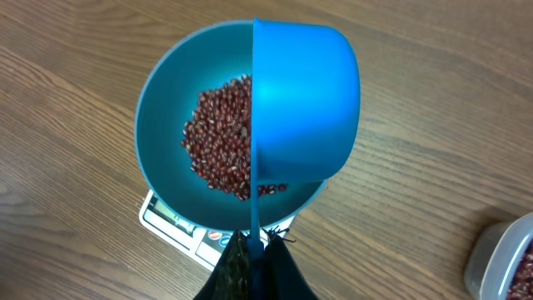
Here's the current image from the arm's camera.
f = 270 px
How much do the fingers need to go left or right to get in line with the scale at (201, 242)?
69mm to the left
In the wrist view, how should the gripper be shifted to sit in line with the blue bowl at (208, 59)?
54mm to the left; 42mm up
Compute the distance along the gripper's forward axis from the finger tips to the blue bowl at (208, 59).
about 194mm
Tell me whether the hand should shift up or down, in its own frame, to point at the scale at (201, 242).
down
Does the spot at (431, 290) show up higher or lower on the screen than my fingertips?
lower
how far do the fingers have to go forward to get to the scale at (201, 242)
about 150mm
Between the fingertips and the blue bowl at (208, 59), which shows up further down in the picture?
the fingertips
